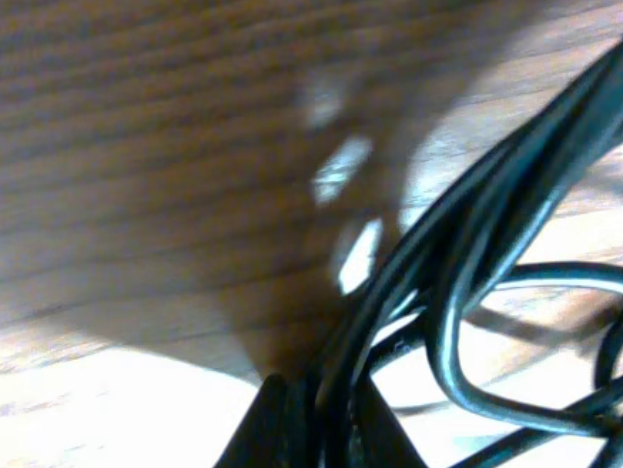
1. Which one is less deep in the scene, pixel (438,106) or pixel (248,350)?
pixel (438,106)
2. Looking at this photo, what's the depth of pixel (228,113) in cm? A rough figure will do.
7
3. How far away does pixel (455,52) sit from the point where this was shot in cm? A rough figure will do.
7
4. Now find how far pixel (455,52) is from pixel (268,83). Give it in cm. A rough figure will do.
3
